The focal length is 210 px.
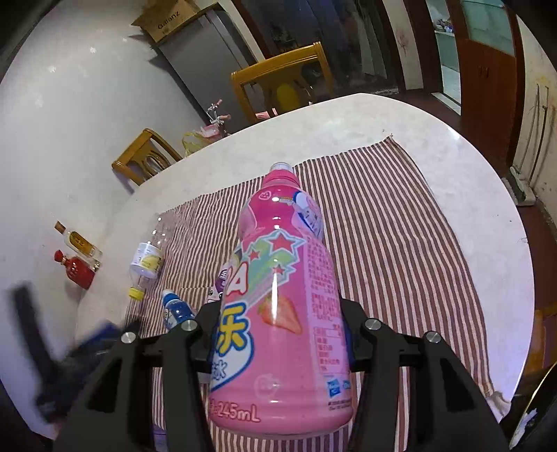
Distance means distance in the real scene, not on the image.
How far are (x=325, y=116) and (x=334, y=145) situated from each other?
0.537 ft

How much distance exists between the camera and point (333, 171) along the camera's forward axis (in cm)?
36.4

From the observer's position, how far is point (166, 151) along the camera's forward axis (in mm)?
1204

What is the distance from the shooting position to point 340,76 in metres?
2.155

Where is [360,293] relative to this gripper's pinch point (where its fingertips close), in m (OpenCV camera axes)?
(0.089, 0.037, 0.095)

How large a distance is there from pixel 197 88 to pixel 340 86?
1.832 m

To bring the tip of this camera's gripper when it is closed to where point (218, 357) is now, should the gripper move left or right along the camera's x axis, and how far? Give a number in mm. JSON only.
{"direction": "left", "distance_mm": 24}

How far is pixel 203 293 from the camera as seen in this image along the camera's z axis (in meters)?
0.316

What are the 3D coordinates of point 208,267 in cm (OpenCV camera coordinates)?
(-12.5, 6.5, 34.4)

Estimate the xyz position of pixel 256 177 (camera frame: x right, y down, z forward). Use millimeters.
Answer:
(-55, -112, 449)

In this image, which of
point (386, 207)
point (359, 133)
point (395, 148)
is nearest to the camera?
point (386, 207)

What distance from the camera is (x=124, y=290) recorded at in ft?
1.401

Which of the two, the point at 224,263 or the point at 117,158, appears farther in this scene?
the point at 117,158

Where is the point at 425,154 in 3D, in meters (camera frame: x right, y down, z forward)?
(0.259, -0.136, 0.302)

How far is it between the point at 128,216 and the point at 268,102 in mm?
759

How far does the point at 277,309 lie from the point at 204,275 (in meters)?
0.303

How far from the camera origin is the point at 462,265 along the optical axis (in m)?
0.182

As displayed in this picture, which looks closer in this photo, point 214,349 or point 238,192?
point 214,349

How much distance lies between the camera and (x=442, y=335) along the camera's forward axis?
6.04 inches

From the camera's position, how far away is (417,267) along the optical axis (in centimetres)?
21.1

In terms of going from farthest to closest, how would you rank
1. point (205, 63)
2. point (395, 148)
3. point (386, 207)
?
1. point (205, 63)
2. point (395, 148)
3. point (386, 207)

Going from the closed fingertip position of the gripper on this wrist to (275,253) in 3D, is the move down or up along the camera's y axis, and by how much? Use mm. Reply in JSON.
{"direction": "up", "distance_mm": 27}

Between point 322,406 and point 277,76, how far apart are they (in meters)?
0.930

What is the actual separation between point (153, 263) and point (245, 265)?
0.374 metres

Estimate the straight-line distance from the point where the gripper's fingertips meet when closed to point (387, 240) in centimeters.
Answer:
18.0

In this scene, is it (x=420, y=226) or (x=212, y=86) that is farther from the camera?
(x=212, y=86)

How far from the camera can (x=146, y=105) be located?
1.097 meters
